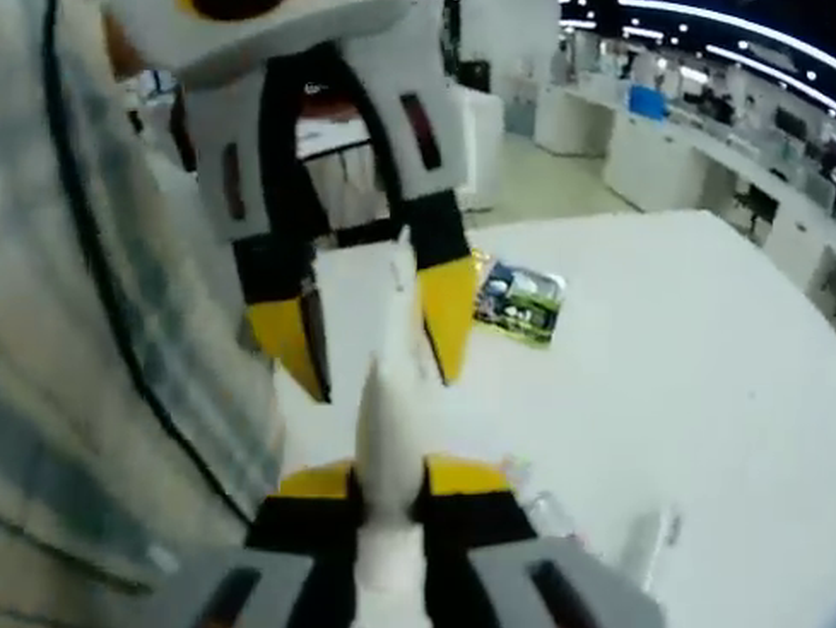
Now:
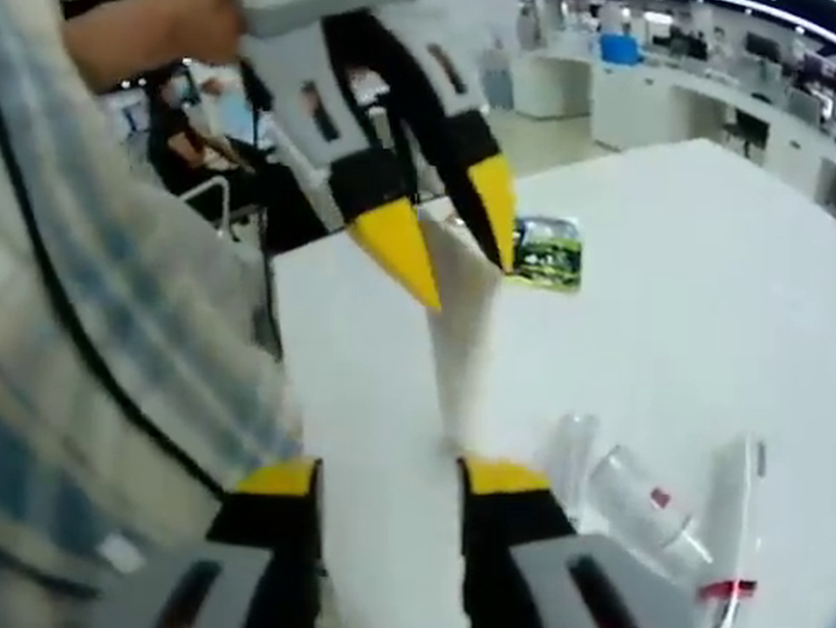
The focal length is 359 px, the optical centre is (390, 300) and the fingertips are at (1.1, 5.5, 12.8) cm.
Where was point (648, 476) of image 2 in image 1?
[570, 522]
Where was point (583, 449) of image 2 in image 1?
[516, 488]
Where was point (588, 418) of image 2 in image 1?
[527, 463]
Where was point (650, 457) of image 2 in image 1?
[575, 507]
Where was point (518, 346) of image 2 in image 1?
[482, 389]
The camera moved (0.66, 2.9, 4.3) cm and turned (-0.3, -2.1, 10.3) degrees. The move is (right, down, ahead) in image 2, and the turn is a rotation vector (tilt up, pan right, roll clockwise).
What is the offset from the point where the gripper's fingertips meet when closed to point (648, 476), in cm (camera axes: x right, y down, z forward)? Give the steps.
Same point in image 1: (570, 522)
Lens distortion: too large to triangulate
Depth by eye ≈ 16.9 cm
Right of the camera ≈ 17.1 cm
Down from the camera ≈ 11.7 cm
Offset = (right, down, depth) - fingertips = (17.1, 11.7, 16.9) - (1.1, 5.5, 12.8) = (16.0, 6.2, 4.1) cm
Between the fingers? no
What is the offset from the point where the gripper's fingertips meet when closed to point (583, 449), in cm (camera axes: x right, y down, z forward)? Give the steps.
Same point in image 1: (516, 488)
Lens distortion: too large to triangulate
Depth by eye ≈ 20.0 cm
Right of the camera ≈ 13.0 cm
Down from the camera ≈ 10.0 cm
Offset = (right, down, depth) - fingertips = (13.0, 10.0, 20.0) - (1.1, 5.5, 12.8) = (11.9, 4.5, 7.2) cm
Between the fingers? no
